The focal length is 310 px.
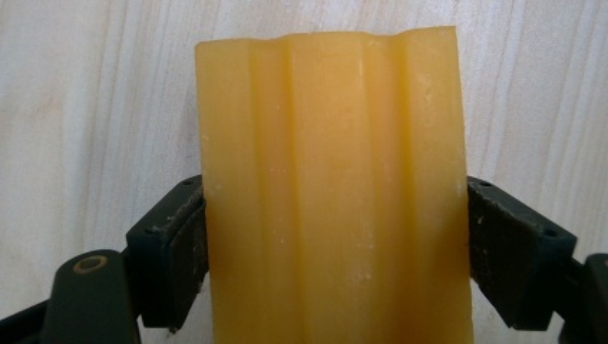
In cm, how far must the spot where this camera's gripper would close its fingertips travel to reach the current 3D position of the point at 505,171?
6.5

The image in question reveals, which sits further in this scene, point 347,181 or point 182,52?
point 182,52

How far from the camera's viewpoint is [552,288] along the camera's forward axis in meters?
0.066

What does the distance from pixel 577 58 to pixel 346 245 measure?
114 millimetres

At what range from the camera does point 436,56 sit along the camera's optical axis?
76 millimetres

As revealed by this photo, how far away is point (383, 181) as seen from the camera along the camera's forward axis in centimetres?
7.5

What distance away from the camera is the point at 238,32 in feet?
0.366

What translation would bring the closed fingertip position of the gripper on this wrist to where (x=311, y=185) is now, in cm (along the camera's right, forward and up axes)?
(-0.8, -4.0, 0.4)

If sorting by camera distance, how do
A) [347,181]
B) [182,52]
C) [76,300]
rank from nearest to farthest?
[76,300] → [347,181] → [182,52]

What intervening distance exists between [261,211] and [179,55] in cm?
7.2

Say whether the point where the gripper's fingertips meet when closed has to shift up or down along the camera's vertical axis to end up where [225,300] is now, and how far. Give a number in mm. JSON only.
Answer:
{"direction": "down", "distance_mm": 25}

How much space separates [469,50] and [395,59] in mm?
56

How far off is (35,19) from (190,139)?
70mm

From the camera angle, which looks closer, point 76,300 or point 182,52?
point 76,300

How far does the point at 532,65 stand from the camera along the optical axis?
0.370ft

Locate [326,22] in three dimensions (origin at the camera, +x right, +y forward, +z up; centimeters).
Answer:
(0.8, 11.2, 5.4)

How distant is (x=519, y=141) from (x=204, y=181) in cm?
11.1

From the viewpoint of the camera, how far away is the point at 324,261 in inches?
2.93

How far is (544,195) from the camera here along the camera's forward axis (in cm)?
11.4

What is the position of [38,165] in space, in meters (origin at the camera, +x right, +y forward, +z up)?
(-0.097, 0.112, 0.002)

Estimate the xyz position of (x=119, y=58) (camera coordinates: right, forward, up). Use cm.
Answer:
(-6.6, 11.1, 4.1)

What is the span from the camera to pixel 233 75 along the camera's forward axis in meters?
0.075

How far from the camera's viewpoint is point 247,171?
7.5cm

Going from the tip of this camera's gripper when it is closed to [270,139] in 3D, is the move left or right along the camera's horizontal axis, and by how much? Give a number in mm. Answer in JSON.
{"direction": "left", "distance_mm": 18}

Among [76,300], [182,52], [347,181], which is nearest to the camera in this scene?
[76,300]

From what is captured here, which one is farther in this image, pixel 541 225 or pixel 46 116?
pixel 46 116
